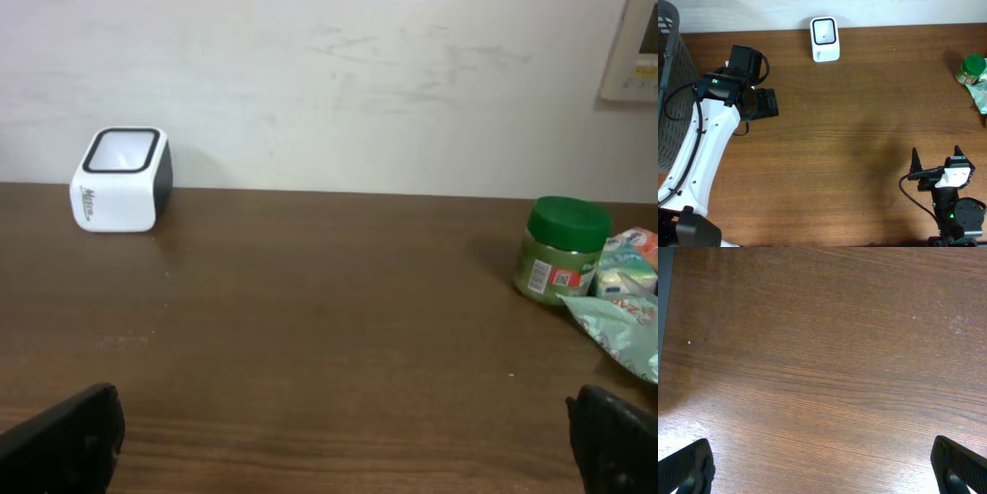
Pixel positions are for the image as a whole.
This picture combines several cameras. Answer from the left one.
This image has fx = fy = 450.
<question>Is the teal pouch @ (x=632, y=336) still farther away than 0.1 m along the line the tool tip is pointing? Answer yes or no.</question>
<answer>Yes</answer>
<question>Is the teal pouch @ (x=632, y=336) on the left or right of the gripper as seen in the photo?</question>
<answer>Right</answer>
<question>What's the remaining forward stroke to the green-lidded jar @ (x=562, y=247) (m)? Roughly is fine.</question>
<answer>Approximately 0.27 m</answer>
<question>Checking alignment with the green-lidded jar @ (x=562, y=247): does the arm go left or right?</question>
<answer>Right</answer>
